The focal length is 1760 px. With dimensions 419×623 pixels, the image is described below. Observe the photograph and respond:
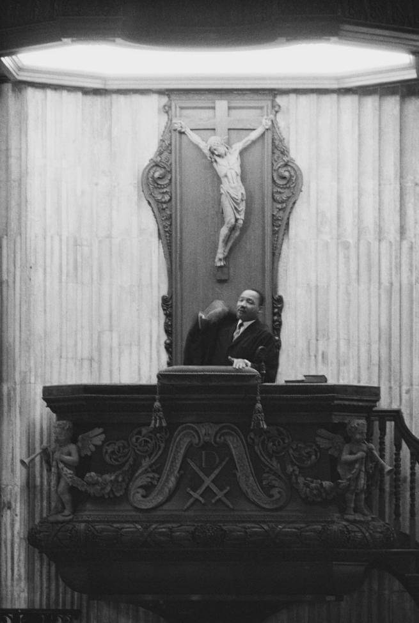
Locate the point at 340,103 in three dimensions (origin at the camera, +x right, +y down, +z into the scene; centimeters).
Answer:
(112, -179, 1508)

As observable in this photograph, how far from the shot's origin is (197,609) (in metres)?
13.5

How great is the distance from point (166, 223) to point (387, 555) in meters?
3.45

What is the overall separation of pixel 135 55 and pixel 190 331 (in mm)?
2393

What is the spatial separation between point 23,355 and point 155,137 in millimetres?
2197

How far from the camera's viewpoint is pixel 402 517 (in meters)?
14.6

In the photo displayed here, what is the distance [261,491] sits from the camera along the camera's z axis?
12969 mm

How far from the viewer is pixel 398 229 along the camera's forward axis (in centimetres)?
1491

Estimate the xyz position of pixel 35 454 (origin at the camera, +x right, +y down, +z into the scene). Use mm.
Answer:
(-1326, 1092, 13406)

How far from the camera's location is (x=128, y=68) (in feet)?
49.2

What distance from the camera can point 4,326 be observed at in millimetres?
14641

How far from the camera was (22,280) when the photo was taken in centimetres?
1472

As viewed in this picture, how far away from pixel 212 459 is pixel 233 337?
166 centimetres

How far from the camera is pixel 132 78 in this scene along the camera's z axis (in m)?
15.1

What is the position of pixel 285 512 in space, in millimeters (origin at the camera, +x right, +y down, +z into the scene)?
(560, 1478, 12945)

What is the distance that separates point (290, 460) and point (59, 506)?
1.76 metres

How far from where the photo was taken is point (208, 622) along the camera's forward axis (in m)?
13.6

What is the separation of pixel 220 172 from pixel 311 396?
2773 millimetres
